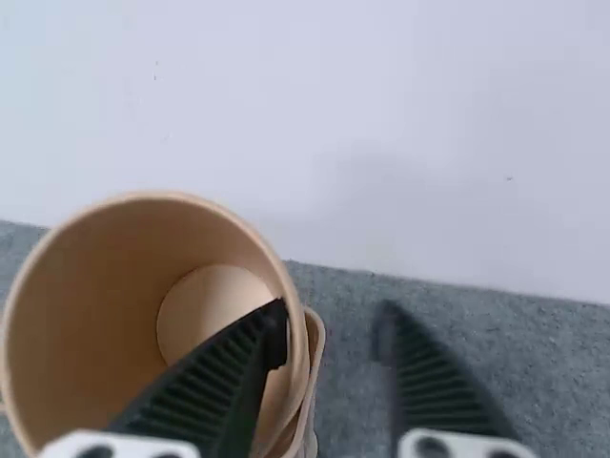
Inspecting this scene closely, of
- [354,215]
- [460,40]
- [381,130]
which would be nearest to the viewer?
[460,40]

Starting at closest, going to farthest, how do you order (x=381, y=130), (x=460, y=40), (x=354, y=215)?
(x=460, y=40)
(x=381, y=130)
(x=354, y=215)

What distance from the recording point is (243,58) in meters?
0.284

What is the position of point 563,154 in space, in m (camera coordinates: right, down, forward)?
(0.170, -0.051, 0.294)

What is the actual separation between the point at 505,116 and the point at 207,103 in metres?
0.206

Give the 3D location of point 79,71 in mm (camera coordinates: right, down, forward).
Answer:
(-169, -114, 310)

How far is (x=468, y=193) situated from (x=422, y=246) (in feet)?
0.182

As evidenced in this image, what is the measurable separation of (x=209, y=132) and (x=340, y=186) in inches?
4.31

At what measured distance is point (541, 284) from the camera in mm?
353

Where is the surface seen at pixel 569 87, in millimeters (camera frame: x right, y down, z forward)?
(156, -87, 264)

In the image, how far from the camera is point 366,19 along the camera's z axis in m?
0.261

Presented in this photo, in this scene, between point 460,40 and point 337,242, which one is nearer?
point 460,40

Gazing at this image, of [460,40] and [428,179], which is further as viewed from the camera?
[428,179]

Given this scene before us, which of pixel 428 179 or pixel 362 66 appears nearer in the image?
pixel 362 66

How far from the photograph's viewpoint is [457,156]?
309mm

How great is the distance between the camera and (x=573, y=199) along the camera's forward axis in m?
0.315

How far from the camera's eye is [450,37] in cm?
25.8

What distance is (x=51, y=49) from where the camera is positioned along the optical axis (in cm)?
30.0

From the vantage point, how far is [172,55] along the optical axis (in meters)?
0.291

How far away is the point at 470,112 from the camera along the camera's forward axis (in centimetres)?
28.4

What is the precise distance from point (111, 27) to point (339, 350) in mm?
289

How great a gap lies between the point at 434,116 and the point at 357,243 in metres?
0.118

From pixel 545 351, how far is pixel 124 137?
0.384 m
